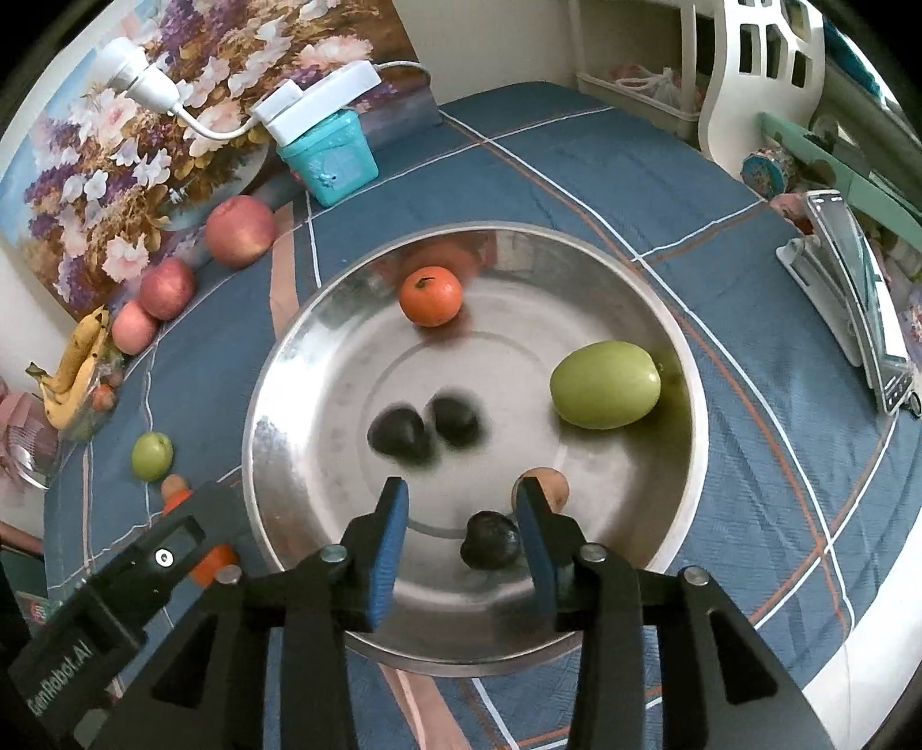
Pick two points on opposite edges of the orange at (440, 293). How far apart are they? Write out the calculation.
Real size ≈ 3.6 cm
Edges: (401, 308), (462, 285)
Size in pixels = √((462 - 401)² + (308 - 285)²) = 65 px
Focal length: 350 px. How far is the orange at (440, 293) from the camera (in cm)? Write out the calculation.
Distance = focal length × real size / size in pixels = 350 × 3.6 / 65 = 19.4 cm
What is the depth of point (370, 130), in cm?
30.9
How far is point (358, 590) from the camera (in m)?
0.068
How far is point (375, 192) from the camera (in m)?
0.287
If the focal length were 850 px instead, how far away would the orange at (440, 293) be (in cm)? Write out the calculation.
Distance = focal length × real size / size in pixels = 850 × 3.6 / 65 = 47.1 cm
